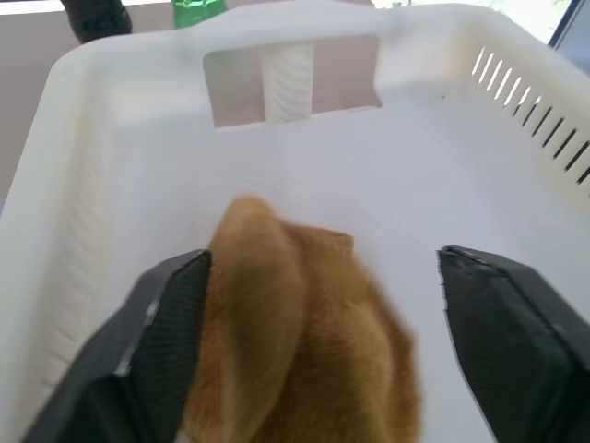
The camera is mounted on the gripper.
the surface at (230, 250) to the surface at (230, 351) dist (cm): 3
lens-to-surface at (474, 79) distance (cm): 23
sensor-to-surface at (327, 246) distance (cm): 14
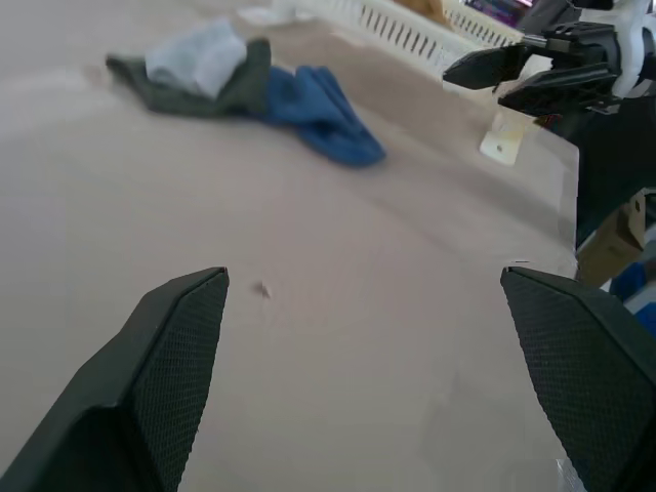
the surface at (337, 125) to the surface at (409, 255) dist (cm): 14
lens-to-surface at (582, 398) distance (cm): 7
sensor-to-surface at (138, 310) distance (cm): 7
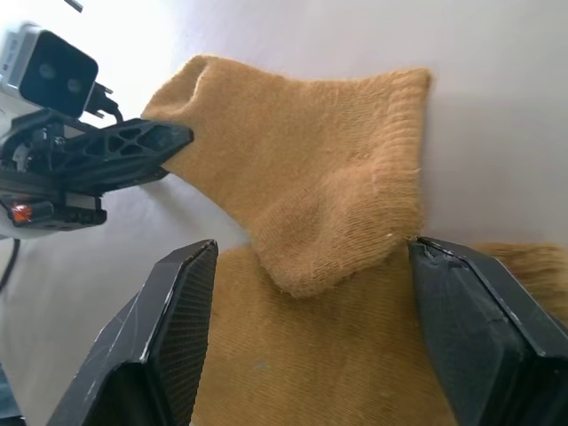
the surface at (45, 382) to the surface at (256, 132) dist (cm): 22
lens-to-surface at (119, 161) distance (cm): 17
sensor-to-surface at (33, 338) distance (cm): 26
